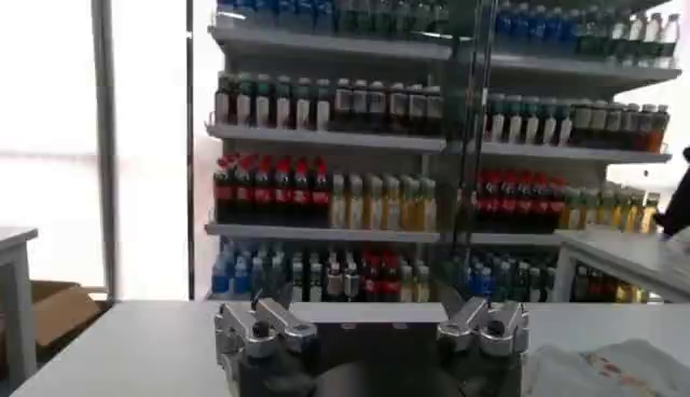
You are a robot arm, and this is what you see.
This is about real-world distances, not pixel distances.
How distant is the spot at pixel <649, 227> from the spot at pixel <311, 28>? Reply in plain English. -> roughly 5.3 feet
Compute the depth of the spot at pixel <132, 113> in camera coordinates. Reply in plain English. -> The spot at pixel <132, 113> sits about 6.1 feet away.
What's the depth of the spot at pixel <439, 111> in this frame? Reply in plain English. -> Maybe 4.6 feet.
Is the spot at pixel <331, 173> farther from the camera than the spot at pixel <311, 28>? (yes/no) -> yes
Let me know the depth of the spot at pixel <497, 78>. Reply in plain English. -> It's 5.3 feet away.
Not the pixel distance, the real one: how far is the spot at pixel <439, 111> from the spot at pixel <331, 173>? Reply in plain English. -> Around 1.9 feet.
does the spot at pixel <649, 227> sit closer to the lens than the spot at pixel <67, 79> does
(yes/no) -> yes
